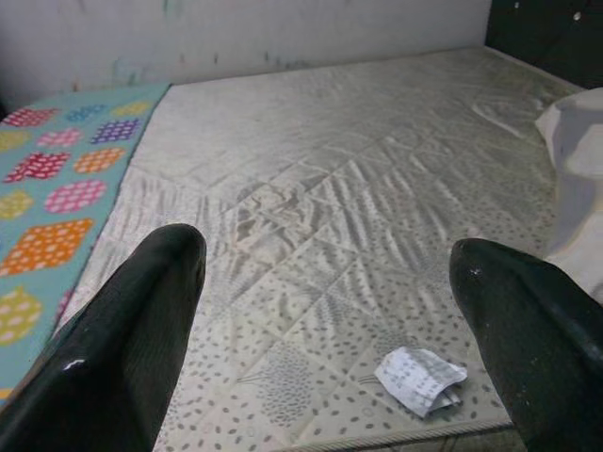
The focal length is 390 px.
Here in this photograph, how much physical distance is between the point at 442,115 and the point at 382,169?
33.5 centimetres

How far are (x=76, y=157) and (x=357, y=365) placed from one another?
2.965 ft

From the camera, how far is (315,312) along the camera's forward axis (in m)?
0.537

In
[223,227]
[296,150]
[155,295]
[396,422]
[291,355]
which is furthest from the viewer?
[296,150]

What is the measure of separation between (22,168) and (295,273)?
81.7 cm

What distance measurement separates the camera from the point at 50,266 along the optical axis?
25.95 inches

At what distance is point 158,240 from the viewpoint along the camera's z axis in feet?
0.283

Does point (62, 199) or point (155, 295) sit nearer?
point (155, 295)

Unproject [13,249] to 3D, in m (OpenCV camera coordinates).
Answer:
(-0.549, 0.039, 0.708)

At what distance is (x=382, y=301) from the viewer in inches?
21.36

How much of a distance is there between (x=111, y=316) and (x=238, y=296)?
523mm

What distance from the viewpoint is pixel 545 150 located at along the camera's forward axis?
85.3 cm

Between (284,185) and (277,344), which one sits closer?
(277,344)

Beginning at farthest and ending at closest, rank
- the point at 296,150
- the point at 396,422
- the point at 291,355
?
the point at 296,150 > the point at 291,355 > the point at 396,422

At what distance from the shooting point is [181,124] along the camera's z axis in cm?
110.1

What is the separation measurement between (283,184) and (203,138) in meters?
0.339

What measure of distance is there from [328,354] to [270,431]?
11.4 cm

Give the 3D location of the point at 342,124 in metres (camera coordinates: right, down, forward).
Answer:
(0.096, -0.277, 1.021)

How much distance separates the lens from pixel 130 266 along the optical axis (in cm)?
7.6

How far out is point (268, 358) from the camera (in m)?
0.486

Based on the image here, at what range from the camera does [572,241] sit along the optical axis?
0.506m

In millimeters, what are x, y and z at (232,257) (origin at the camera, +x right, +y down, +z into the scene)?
(-125, 50, 641)

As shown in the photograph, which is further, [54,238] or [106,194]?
[106,194]
